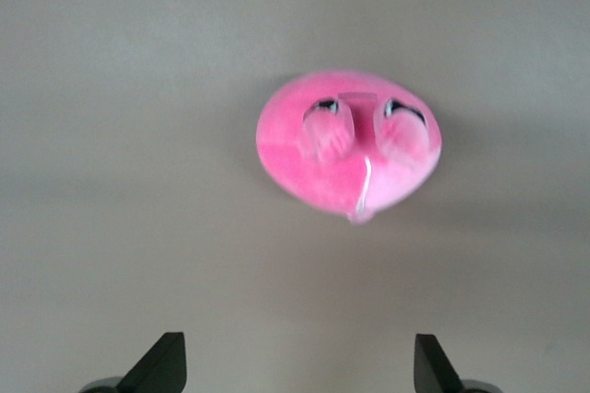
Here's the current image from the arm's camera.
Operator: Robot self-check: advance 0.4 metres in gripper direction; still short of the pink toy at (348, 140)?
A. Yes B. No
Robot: B. No
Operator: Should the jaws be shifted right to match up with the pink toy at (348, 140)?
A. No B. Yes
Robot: B. Yes
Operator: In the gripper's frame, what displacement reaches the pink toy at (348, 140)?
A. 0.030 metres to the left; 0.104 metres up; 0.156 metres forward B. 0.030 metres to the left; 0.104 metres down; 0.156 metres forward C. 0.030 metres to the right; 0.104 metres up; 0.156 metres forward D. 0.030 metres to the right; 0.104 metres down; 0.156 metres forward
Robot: C. 0.030 metres to the right; 0.104 metres up; 0.156 metres forward
